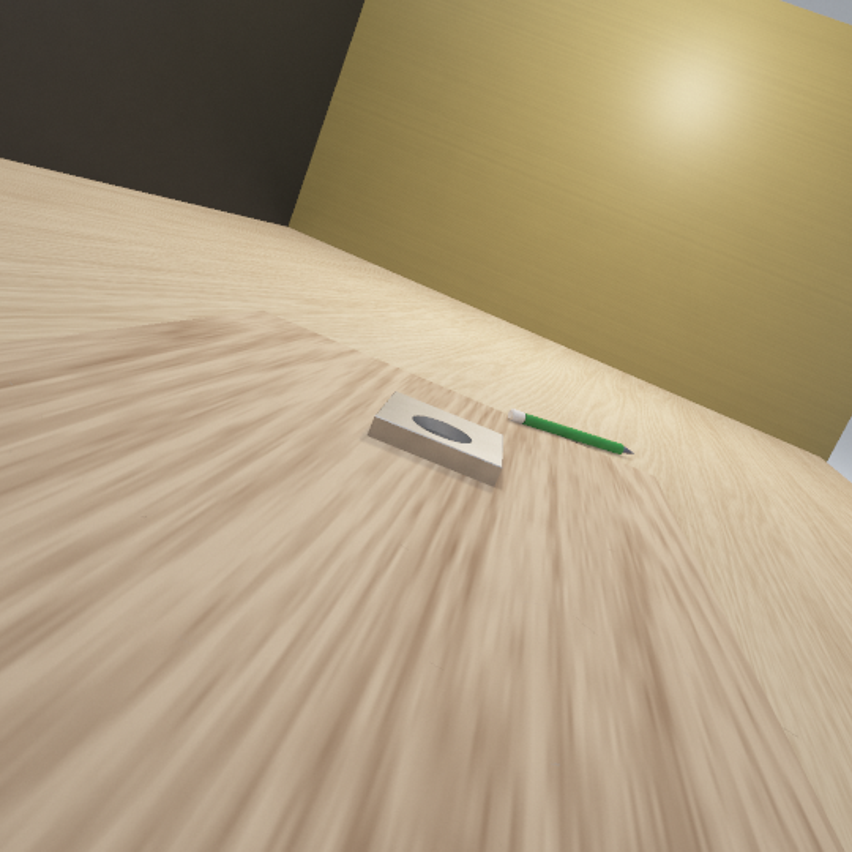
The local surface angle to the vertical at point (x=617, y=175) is 0 deg.
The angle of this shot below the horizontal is 14 deg.
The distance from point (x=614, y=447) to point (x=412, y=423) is 228 mm.
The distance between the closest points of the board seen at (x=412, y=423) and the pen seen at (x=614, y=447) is 96 mm.
